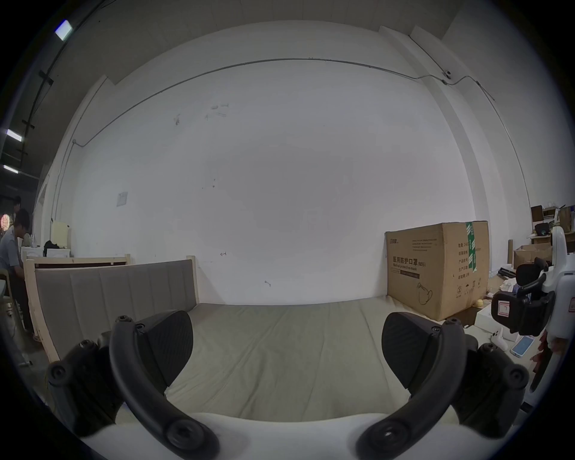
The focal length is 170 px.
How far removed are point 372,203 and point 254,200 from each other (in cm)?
92.7

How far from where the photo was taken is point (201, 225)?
49.33 inches

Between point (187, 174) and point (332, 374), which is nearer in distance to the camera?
point (332, 374)

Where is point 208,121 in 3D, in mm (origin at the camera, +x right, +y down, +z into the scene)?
(-788, -1092, 1347)

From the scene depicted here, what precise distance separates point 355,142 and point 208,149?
1.302 metres

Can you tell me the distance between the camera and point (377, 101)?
1.306 metres

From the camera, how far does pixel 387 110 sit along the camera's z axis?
1.294m

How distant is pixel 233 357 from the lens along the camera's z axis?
0.516 m

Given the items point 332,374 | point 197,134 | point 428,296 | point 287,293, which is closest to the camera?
point 332,374

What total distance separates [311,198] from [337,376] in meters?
1.109

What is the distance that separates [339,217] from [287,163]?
58.4 cm

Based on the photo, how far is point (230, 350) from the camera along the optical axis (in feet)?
1.857

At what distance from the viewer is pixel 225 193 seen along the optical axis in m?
1.271

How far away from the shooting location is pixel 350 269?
119.0 cm

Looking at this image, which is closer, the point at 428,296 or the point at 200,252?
the point at 428,296

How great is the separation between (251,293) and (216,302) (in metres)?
0.311

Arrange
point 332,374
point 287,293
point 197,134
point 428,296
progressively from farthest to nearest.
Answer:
1. point 197,134
2. point 287,293
3. point 428,296
4. point 332,374

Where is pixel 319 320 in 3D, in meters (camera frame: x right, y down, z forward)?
(0.180, 0.503, 0.857)

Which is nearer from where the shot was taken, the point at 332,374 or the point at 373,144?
the point at 332,374

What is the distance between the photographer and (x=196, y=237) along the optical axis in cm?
124.5

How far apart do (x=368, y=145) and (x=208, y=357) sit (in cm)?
178.9

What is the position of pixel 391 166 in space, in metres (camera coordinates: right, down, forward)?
(0.912, -0.560, 1.245)

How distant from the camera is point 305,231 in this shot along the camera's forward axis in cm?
122.8
